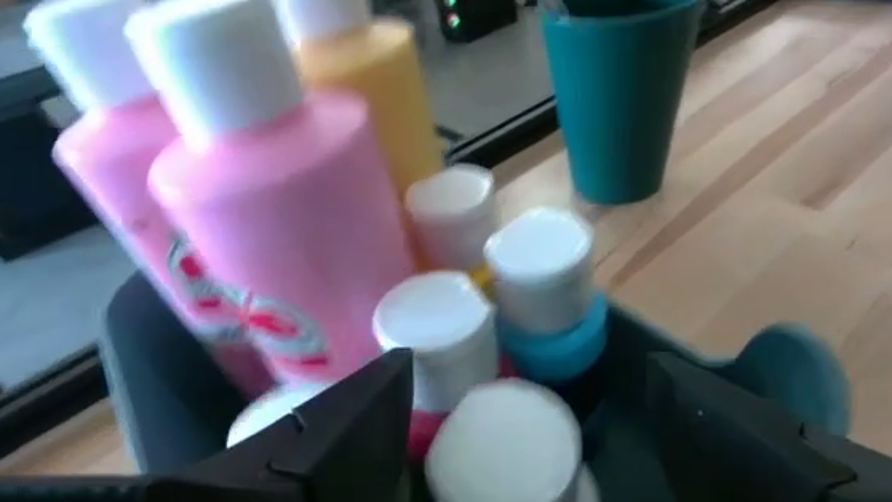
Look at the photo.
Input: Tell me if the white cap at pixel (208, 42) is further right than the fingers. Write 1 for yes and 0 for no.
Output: 0
